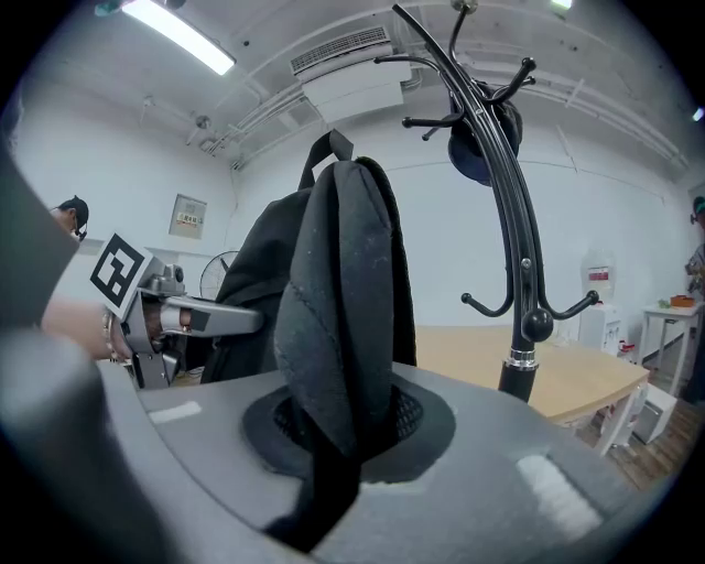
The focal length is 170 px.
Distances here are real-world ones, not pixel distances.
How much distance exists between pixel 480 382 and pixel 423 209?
3.998 feet

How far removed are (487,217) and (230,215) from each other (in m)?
3.128

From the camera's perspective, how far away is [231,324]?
0.125 m

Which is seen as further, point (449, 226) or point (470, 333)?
point (449, 226)

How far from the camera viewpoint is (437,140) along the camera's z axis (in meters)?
1.190

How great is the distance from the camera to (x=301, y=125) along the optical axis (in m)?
1.607

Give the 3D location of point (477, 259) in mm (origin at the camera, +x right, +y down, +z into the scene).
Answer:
(918, -127, 1076)

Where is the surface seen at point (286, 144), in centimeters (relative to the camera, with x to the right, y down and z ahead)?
(-90.5, -176.5, 179.7)

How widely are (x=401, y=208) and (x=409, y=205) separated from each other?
0.069m

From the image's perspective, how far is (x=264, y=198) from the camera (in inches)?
74.50

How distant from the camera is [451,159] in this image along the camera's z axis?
9.62 inches

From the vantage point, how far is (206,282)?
1.357m

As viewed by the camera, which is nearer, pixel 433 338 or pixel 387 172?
pixel 433 338

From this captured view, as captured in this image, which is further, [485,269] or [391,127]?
[391,127]

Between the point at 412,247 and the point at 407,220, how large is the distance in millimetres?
225

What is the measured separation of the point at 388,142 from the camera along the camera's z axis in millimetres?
1355

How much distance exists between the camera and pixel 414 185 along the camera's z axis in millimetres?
1264

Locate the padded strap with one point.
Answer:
[337,362]
